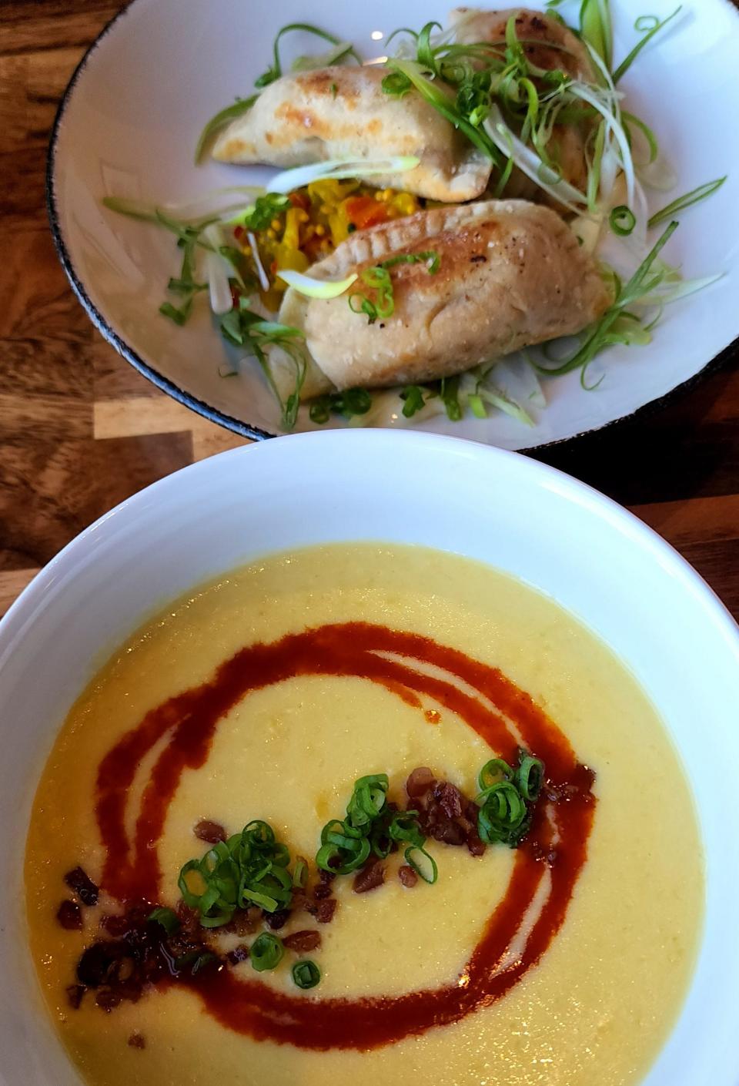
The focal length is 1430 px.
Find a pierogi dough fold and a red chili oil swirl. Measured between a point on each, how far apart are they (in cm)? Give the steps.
Pierogi dough fold: at (453, 304), depth ≈ 36.1 cm
Red chili oil swirl: at (409, 683), depth ≈ 31.1 cm
Difference in the image plane ≈ 9.1 cm
Depth difference = 36.1 - 31.1 = 5.0 cm
Straight-line distance = √(difference in the image plane² + depth difference²) = √(9.1² + 5.0²) = 10.4 cm
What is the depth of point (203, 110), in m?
0.41
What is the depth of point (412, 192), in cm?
38.9
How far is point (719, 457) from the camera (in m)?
0.36
